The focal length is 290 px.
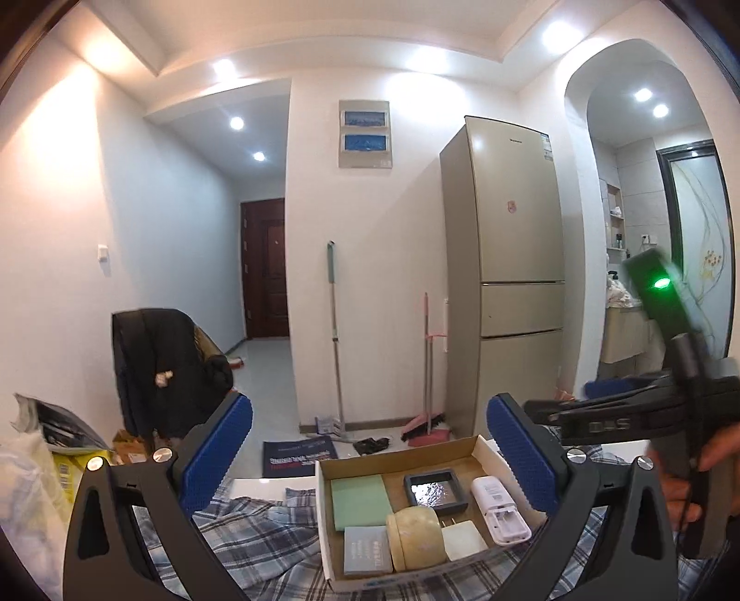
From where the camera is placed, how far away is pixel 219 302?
320.0 cm

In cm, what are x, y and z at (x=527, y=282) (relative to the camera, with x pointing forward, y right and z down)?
(119.5, 74.7, -14.2)

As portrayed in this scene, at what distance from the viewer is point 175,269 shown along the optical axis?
2.184 meters

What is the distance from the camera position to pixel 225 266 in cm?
339.9

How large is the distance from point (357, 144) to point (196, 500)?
178.9cm

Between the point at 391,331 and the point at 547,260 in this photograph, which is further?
the point at 391,331

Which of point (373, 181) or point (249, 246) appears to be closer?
point (373, 181)

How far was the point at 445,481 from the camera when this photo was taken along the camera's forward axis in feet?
1.045

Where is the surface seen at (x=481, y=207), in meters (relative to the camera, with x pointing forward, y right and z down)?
(1.134, 0.497, -0.465)

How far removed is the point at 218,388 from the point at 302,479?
41.18 inches

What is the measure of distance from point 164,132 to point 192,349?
2.075 meters

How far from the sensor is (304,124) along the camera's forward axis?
4.760 ft

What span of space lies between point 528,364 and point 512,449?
4.627 ft

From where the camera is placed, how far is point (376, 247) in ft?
5.238

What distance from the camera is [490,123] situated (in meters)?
1.067

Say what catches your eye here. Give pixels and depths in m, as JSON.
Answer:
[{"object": "grey booklet", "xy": [366, 550], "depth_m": 0.211}]

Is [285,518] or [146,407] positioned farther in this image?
[146,407]

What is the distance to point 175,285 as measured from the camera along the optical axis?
2.185 m
